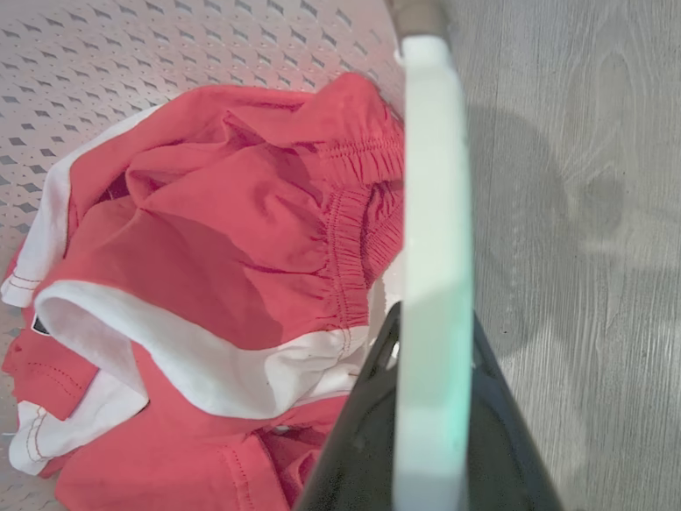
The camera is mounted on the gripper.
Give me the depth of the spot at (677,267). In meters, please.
0.356 m
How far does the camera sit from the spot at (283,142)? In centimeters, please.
18.5 cm
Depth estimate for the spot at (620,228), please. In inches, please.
14.9 in
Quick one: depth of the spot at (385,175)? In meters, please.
0.178 m
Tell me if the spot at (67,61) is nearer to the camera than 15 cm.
nope
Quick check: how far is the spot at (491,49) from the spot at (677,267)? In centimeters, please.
29.3 cm
